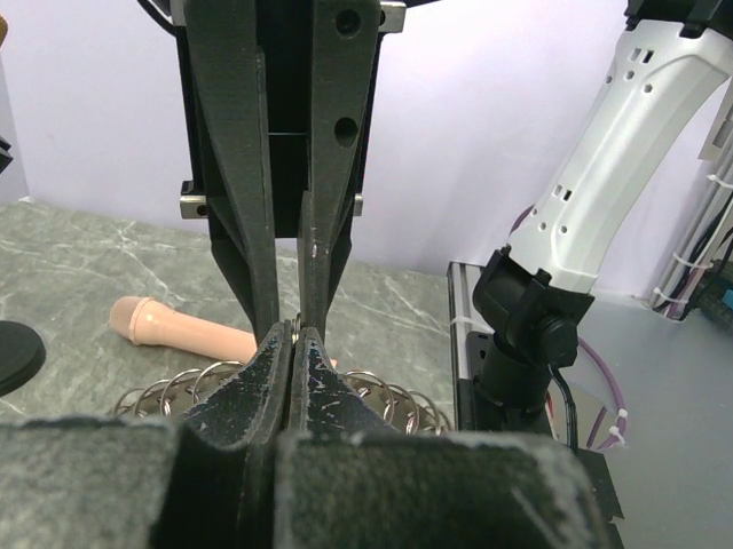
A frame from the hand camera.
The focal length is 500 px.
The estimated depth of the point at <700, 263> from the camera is 27.0 inches.
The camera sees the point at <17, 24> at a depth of 25.9 inches.
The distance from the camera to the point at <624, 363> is 23.5 inches.
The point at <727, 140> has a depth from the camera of 25.3 inches.
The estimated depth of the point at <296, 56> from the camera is 6.2 inches.
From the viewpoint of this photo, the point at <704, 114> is 25.6 inches away.
